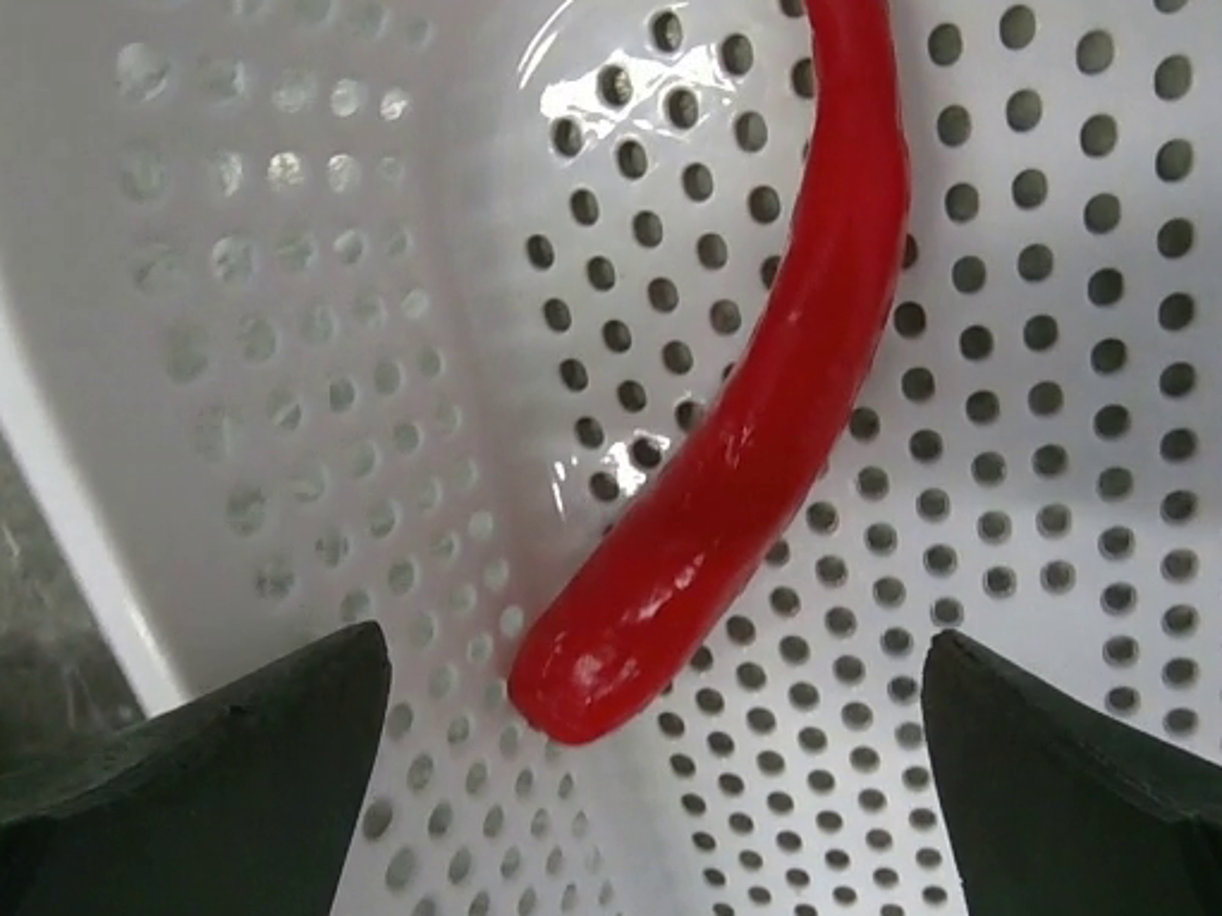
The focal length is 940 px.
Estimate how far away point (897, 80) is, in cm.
14.7
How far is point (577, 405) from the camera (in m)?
0.185
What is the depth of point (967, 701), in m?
0.122
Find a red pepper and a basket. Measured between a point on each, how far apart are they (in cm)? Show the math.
Red pepper: at (687, 546), depth: about 16.3 cm
Basket: at (352, 276), depth: about 15.1 cm
Gap in the image plane: about 7.0 cm
Depth gap = 16.3 - 15.1 = 1.2 cm
Straight-line distance = sqrt(gap in the image plane^2 + depth gap^2) = sqrt(7.0^2 + 1.2^2) = 7.1 cm
